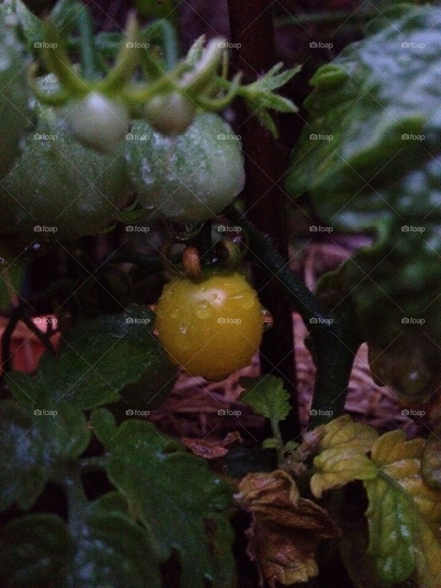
Please give distance of the withered leaf at (212, 445) from the yellowing leaf at (340, 468). approx. 1.4 in
Tell me if the dark green leaf blade at (104, 365) is wider than 3 in. no
What does the yellow cherry tomato at (210, 324) measure across? approx. 1.1 in
